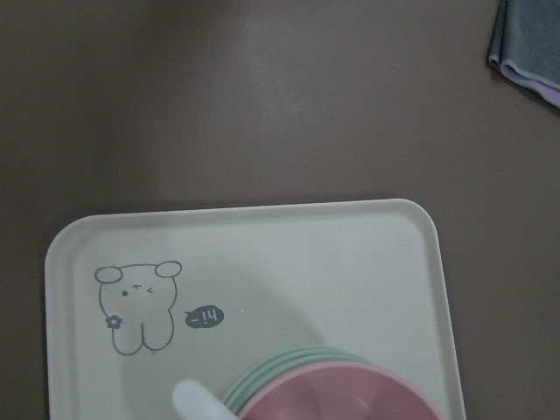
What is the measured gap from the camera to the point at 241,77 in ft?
1.139

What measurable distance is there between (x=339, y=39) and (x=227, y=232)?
21.0 centimetres

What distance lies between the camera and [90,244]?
0.959ft

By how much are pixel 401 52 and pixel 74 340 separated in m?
0.374

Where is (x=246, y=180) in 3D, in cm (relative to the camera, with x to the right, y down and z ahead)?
(-2.8, -2.6, 33.2)

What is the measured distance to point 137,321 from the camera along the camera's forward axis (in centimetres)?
29.2

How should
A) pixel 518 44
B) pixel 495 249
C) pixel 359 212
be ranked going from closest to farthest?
pixel 359 212 < pixel 495 249 < pixel 518 44

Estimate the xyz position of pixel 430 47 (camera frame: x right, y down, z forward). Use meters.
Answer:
(0.150, -0.164, 0.406)

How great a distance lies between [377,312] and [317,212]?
0.098 meters

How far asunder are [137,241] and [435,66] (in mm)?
324

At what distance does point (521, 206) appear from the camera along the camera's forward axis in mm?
401

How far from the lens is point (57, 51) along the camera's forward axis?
0.311 metres

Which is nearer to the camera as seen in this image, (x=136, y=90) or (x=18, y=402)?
(x=18, y=402)

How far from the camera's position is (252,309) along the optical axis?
1.031 feet

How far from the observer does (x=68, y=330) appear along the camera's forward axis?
0.278 metres

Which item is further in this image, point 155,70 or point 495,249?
point 495,249

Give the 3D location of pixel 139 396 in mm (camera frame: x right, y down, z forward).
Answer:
(-98, 129, 284)

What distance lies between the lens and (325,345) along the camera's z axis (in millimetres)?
324

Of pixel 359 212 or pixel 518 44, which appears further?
pixel 518 44

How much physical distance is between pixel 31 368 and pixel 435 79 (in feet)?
1.366

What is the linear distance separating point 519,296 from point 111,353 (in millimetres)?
356

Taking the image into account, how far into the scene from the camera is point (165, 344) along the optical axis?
0.294 meters

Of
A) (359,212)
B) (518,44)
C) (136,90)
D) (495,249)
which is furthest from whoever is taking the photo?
(518,44)
